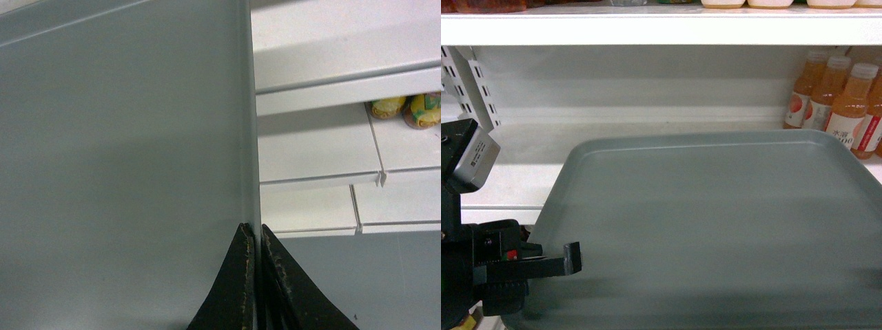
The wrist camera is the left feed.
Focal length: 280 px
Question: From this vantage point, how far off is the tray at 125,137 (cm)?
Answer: 14.2

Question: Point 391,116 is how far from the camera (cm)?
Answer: 54.8

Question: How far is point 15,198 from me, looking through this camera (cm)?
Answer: 15.3

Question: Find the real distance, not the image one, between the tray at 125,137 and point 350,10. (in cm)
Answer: 32.7

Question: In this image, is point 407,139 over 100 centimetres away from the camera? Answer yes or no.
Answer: No

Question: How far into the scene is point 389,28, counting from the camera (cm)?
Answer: 30.6

